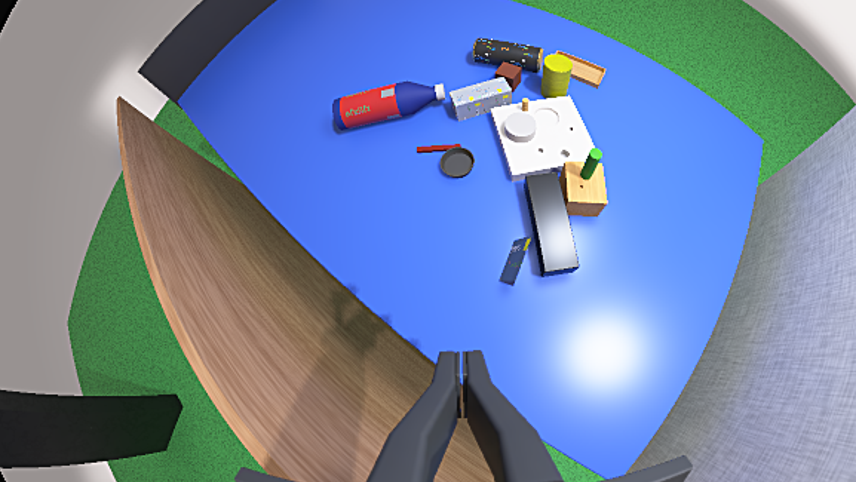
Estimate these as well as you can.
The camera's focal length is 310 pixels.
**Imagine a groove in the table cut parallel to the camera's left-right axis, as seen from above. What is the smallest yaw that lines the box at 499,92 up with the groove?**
16°

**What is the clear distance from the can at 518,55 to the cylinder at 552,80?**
0.9 inches

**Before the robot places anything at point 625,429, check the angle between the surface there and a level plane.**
0°

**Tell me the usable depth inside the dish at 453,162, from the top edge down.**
0.5 inches

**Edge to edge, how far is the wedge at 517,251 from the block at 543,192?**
0.4 inches

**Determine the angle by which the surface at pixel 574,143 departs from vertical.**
89°

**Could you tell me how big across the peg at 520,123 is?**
2.0 inches

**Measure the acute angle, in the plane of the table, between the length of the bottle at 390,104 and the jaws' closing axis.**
3°

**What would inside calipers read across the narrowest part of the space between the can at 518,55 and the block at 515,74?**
0.4 inches

